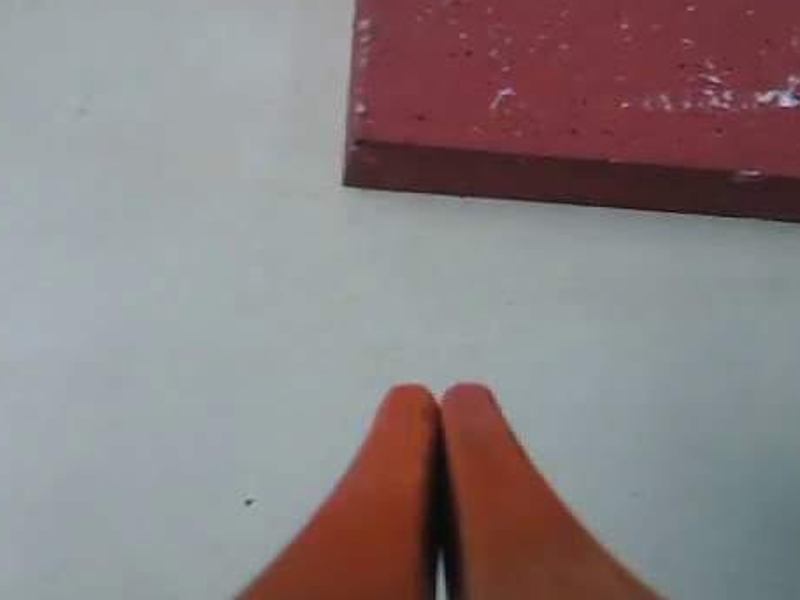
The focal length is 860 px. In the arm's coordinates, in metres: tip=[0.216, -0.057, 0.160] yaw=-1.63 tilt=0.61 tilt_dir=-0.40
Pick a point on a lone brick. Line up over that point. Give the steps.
Lone brick: pixel (678, 27)
Where the gripper would land: (319, 430)
Offset right in the picture ≈ 0.110 m
Offset up in the picture ≈ 0.129 m
Picture right, in the arm's axes = (cos(yaw), sin(yaw)) = (cos(-1.63), sin(-1.63)) = (-0.059, -0.998)
Picture up, in the arm's axes = (-sin(yaw), cos(yaw)) = (0.998, -0.059)
Move = offset right · picture right + offset up · picture up = 0.110 · (-0.059, -0.998) + 0.129 · (0.998, -0.059) = (0.122, -0.117) m
Target = tip + move = (0.216, -0.057) + (0.122, -0.117) = (0.338, -0.174) m
Length of the move = √(0.122² + (-0.117)²) = 0.169 m
Lined up before moving (within 0.02 m)? 0.169 ≥ 0.02, so no
